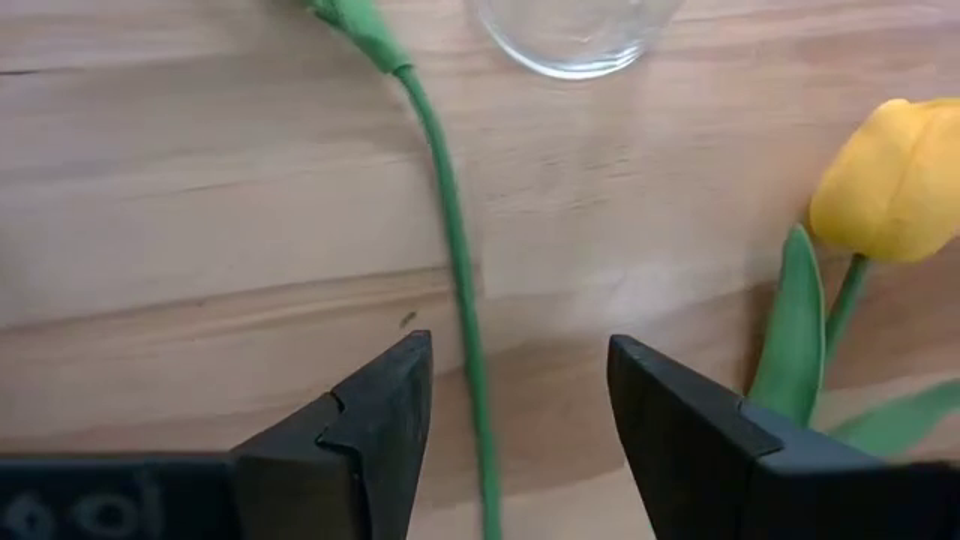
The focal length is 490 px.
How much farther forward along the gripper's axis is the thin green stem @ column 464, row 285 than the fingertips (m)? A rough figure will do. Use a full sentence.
The axial distance from the jaws to the thin green stem @ column 464, row 285 is 0.03 m.
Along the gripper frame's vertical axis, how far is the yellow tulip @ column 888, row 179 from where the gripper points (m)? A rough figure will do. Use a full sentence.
The up/down offset of the yellow tulip @ column 888, row 179 from the tool axis, in the end effector's frame, is 0.04 m up.
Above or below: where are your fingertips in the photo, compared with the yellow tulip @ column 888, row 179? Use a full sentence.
In the photo, the fingertips are below the yellow tulip @ column 888, row 179.
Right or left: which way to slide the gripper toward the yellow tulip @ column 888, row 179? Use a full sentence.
To center on the yellow tulip @ column 888, row 179, the arm must translate right.
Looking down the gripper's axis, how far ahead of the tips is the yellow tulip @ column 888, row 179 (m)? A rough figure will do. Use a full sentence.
Moving straight along its axis, the tool tip reaches the level of the yellow tulip @ column 888, row 179 after 0.03 m.
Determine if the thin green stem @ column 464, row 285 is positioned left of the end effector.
yep
